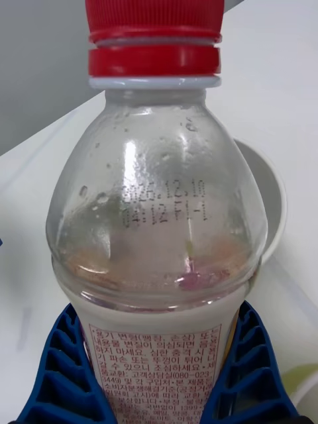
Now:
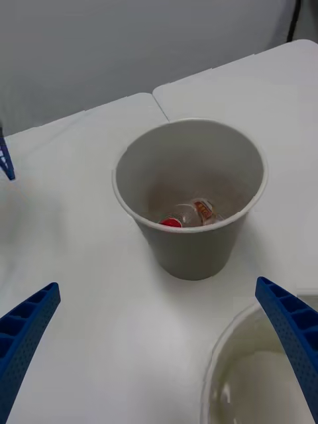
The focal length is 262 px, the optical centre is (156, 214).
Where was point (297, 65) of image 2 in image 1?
[286, 15]
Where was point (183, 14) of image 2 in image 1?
out of view
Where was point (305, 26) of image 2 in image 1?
out of view
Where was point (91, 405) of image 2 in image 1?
out of view
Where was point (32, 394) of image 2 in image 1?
out of view
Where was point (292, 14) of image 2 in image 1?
out of view
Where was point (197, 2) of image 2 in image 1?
out of view
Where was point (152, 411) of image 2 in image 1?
out of view
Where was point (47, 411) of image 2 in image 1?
out of view
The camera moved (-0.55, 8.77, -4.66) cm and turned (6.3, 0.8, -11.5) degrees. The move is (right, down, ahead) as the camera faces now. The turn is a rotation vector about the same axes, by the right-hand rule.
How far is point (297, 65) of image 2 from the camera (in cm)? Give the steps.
Same point in image 1: (286, 15)
Lens distortion: too large to triangulate
Depth ≈ 83.0 cm
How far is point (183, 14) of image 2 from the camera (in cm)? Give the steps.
Same point in image 1: out of view, so can't triangulate
Depth ≈ 119.0 cm
